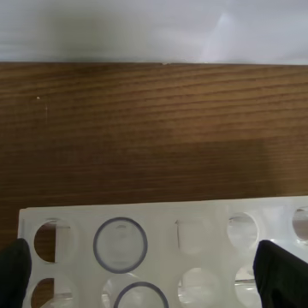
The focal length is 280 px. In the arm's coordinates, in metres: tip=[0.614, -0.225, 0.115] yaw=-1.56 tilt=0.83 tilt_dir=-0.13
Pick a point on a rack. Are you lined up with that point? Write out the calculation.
Rack: pixel (69, 217)
Going straight down, the gripper lands at: (134, 256)
Gap right in the picture ≈ -0.030 m
Gap up in the picture ≈ 0.015 m
Picture right, in the arm's axes = (cos(yaw), sin(yaw)) = (cos(-1.56), sin(-1.56)) = (0.011, -1.000)
Picture up, in the arm's axes = (-sin(yaw), cos(yaw)) = (1.000, 0.011)
Move = gap right × picture right + gap up × picture up = -0.030 × (0.011, -1.000) + 0.015 × (1.000, 0.011) = (0.015, 0.030) m
New position = tip + move = (0.614, -0.225) + (0.015, 0.030) = (0.629, -0.195) m
Length of the move = √(0.015² + 0.030²) = 0.034 m
Lined up (within 0.02 m)? 0.034 ≥ 0.02, so no
